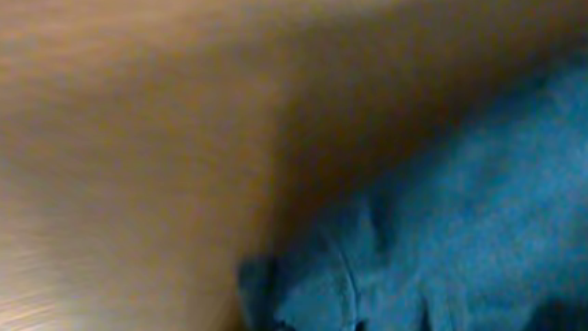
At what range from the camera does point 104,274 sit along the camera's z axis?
0.149m

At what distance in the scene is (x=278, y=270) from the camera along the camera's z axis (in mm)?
167

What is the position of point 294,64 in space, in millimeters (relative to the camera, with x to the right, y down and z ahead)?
(0, -35, 160)

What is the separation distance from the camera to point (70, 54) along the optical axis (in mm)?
139

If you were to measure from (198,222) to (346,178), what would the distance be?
58mm

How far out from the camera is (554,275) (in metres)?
0.205

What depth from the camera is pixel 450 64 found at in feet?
0.583

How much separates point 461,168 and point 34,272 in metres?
0.161

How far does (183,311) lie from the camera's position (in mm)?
159

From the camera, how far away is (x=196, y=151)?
15.3 centimetres

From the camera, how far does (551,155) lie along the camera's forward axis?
18.8 cm

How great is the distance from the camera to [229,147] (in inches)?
6.16

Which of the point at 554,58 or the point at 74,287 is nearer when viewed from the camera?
the point at 74,287

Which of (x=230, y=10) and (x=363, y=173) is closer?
(x=230, y=10)

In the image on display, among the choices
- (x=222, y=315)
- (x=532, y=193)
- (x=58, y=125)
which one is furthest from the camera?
(x=532, y=193)

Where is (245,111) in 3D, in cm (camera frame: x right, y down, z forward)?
(-1.7, -1.9, 15.7)

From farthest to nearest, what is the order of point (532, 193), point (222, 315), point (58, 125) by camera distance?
point (532, 193) > point (222, 315) > point (58, 125)

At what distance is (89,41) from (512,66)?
0.525ft

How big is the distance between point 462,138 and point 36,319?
0.171m

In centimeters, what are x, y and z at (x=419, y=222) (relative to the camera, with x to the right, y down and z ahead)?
(4.9, 2.3, 17.7)

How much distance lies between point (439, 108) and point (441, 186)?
1.21 inches

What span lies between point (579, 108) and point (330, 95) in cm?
10.7

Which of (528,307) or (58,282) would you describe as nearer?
(58,282)
